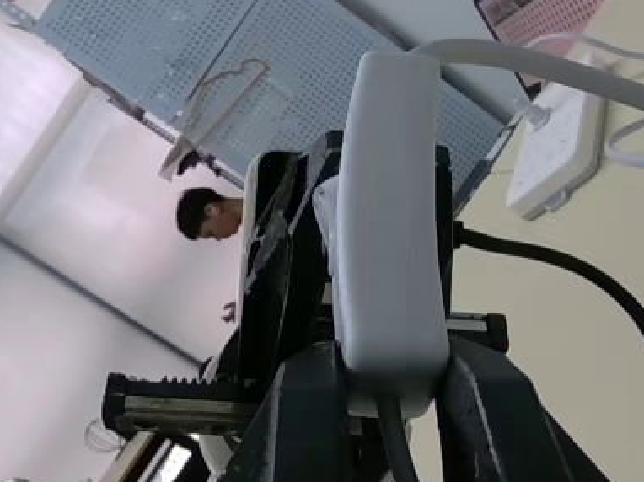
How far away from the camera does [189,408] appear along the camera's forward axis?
0.143m

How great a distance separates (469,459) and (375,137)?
51 mm

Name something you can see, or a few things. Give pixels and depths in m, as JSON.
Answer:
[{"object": "switch", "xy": [395, 218], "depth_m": 0.095}]

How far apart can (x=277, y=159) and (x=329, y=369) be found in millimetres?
106

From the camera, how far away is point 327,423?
0.070 m

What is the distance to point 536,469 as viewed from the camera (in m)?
0.065

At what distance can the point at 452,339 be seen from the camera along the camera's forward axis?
0.093 metres

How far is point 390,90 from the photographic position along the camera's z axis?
108 mm

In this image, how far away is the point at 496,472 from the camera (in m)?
0.065

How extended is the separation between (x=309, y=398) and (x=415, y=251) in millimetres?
29

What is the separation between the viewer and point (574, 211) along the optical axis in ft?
1.725

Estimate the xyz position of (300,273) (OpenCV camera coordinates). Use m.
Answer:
(-0.004, 0.007, 0.131)

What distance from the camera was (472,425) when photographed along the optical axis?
7.3 cm

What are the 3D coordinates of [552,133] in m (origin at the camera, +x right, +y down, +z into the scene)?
(0.203, -0.094, 0.598)

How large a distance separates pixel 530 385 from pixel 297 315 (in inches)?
2.56
